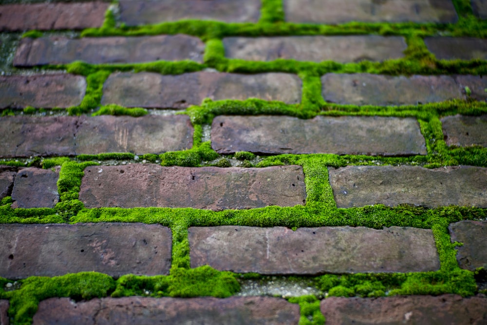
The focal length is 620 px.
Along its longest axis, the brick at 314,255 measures 20.8cm.
